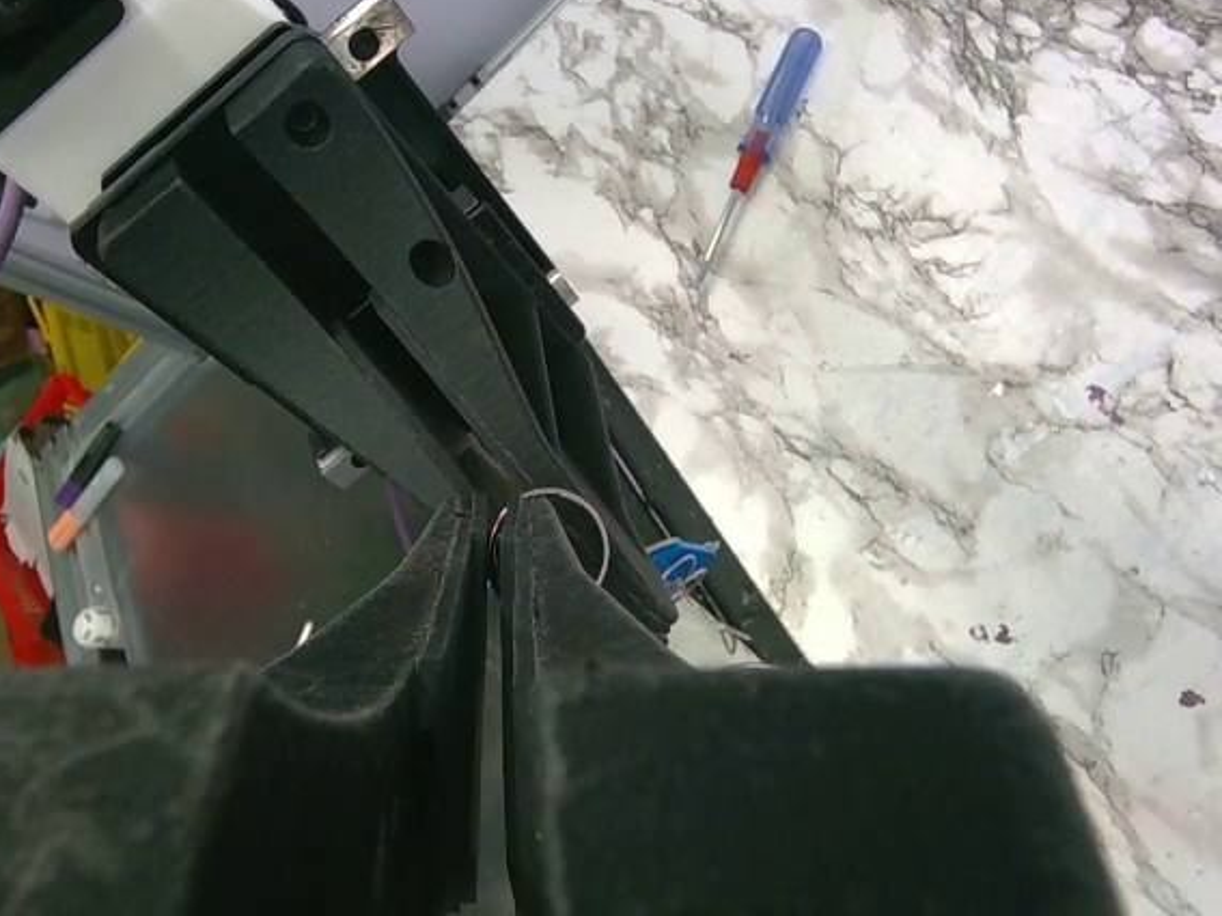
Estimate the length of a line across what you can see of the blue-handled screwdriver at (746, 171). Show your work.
Real size ≈ 18.6 cm
Endpoints: (696, 280), (813, 30)
Size in the image = sqrt((813 - 696)^2 + (280 - 30)^2) = 276 px
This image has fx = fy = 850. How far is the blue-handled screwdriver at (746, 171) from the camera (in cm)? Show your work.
Distance = focal length * real size / size in the image = 850 * 18.6 / 276 = 57.3 cm
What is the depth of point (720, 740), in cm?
3.1
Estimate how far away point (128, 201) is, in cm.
14.9
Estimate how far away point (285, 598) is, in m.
0.708
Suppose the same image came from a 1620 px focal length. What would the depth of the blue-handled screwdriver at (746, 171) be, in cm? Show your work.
Distance = focal length * real size / size in the image = 1620 * 18.6 / 276 = 109.2 cm
